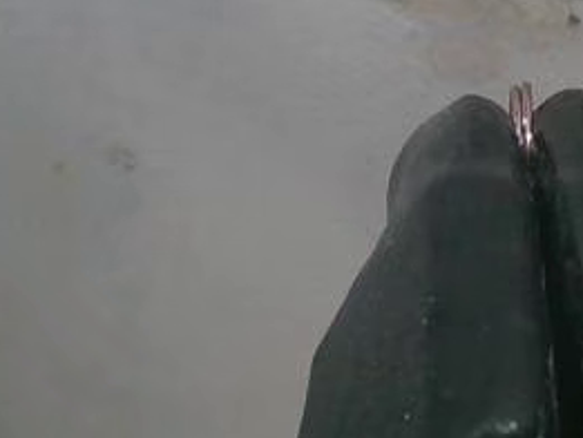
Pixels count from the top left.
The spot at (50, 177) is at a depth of 618 mm.
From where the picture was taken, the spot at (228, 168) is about 493 mm away.
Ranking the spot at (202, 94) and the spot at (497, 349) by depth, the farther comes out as the spot at (202, 94).
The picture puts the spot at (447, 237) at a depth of 70 mm.
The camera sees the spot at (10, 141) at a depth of 632 mm.
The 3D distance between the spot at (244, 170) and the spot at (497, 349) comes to 427 mm.
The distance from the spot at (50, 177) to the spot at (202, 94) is 177 mm.
